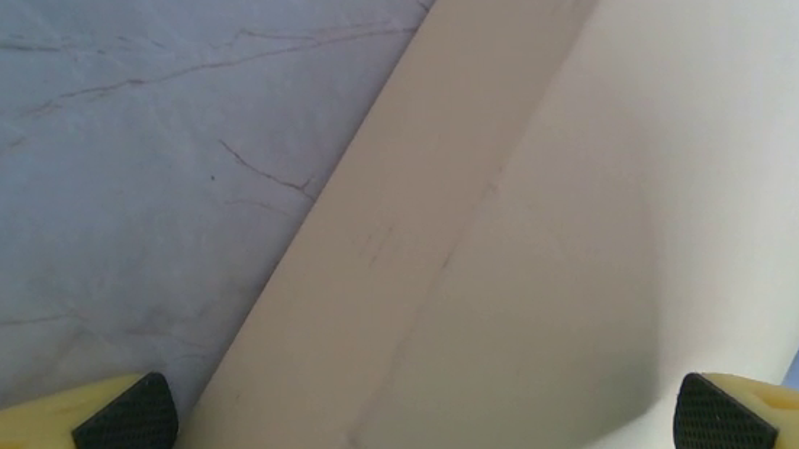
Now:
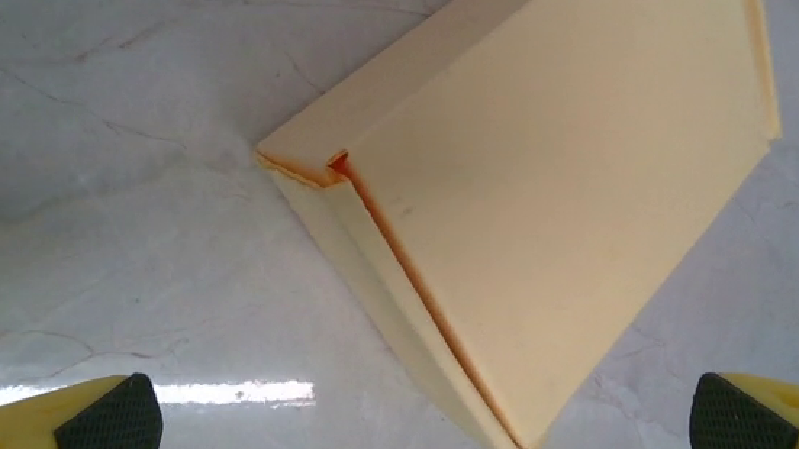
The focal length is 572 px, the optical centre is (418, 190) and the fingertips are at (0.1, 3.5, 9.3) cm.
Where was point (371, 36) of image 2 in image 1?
[353, 83]
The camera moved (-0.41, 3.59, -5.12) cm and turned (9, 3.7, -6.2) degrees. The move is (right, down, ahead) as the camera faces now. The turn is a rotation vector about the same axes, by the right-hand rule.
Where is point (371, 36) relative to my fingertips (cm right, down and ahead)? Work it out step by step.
Same point in image 1: (353, 83)
Lens distortion: small
Corrected for the turn = (353, 83) rotated by (-9, -3.7, 6.2) degrees = (324, 165)
Shift in y = 165 - 36 = 129 px
Pixels from centre = 165 - 190 = -25 px
Depth = (focal length × move down - pixels from centre × move ahead) / shift = (572 × 3.59 - (-25) × (-5.12)) / 129 = (2053.48 - 128) / 129 = 1925.48 / 129 = 14.9 cm
Right of the camera = (x - centre x) × depth / focal length = (371 - 418) × 14.9 / 572 = -1.2 cm
Down from the camera = (y - centre y) × depth / focal length = (36 - 190) × 14.9 / 572 = -4.0 cm
Offset = (right, down, depth) - fingertips = (-1.2, -4.0, 14.9) - (0.1, 3.5, 9.3) = (-1.3, -7.5, 5.6) cm
If I closed now, would that point be between the fingertips? no
